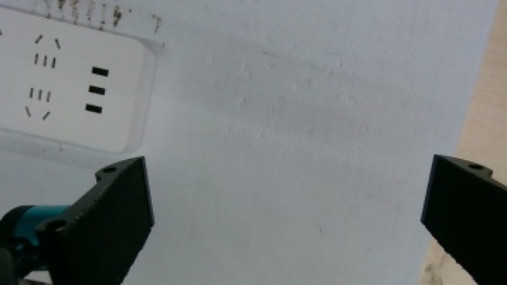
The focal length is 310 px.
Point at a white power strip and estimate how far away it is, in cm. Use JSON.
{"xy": [54, 77], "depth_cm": 22.6}
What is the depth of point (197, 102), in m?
0.260
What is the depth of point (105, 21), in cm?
25.0
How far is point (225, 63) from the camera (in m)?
0.257
